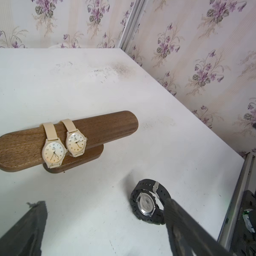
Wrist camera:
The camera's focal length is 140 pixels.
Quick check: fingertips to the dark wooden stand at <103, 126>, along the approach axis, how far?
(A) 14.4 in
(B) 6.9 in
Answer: B
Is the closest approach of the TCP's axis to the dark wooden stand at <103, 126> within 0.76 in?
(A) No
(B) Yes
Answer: A
